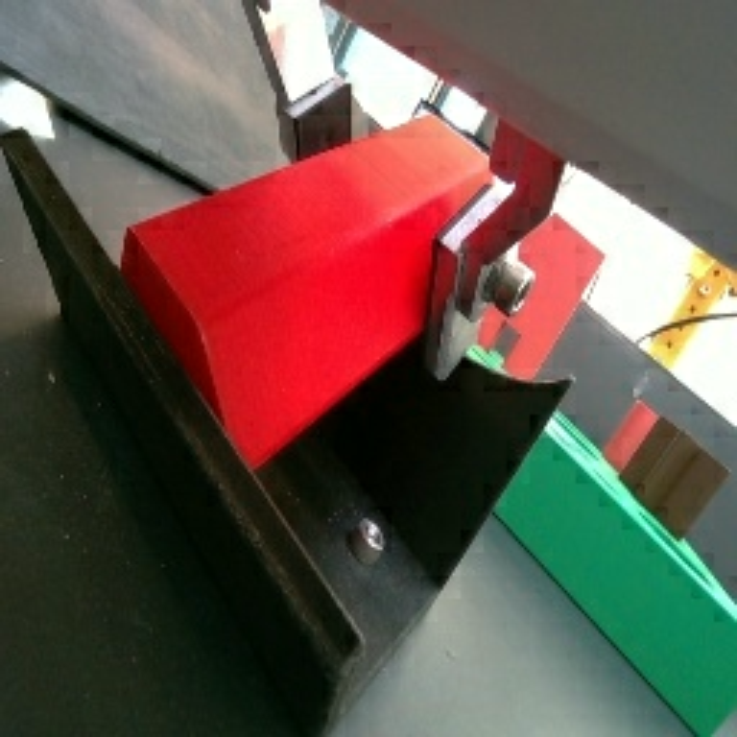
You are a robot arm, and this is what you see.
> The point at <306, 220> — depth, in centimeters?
9.8 cm
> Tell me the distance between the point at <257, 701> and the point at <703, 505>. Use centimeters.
34.3 cm
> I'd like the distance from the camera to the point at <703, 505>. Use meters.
0.311 m
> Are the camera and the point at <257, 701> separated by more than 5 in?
nope
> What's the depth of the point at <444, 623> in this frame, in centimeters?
15.6 cm
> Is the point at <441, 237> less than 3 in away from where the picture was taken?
nope
